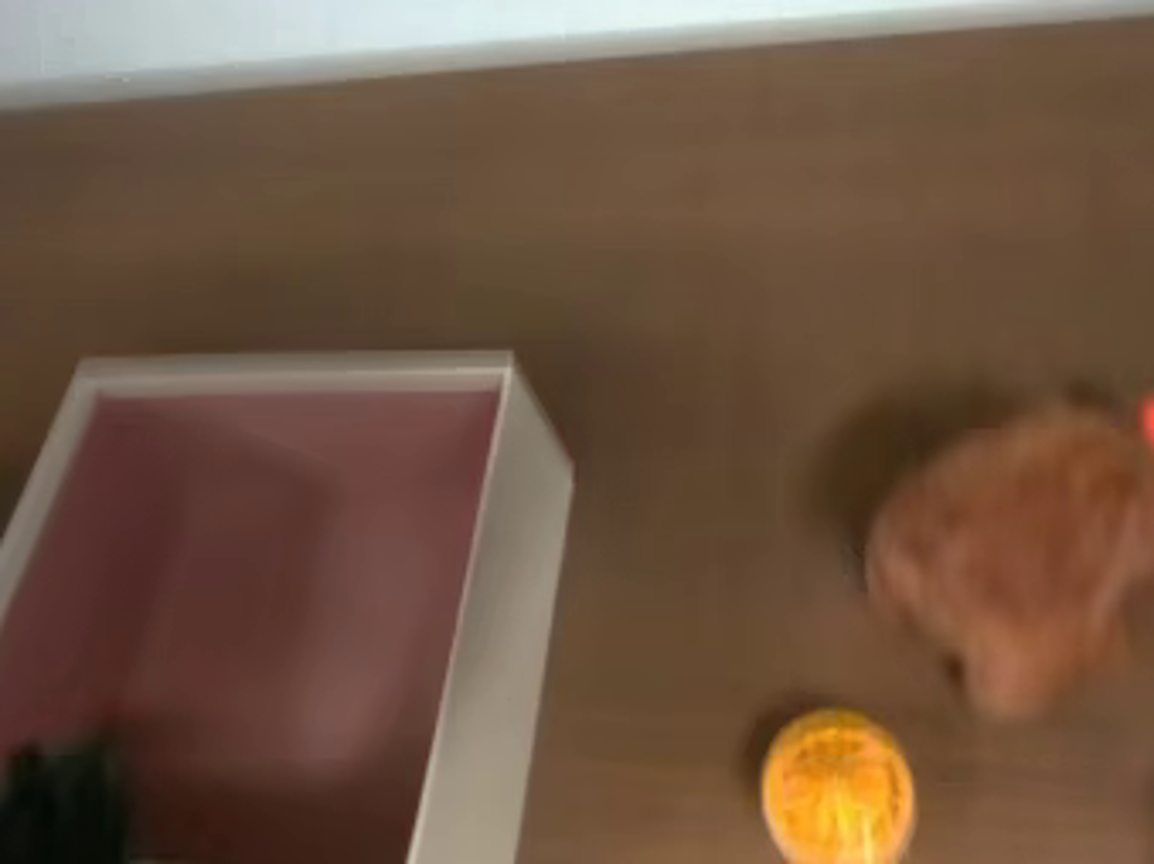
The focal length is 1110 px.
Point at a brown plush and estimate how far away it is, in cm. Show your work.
Pixel: (1039, 522)
Edge pixels: (935, 640), (1143, 439)
Size in pixels = √((1143 − 935)² + (640 − 439)²) = 289 px
Physical size ≈ 9.9 cm
Distance = focal length × physical size / size in pixels = 1110 × 9.9 / 289 = 38.0 cm
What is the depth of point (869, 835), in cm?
37.2
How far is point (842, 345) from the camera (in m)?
0.511
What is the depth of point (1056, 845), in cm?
38.2
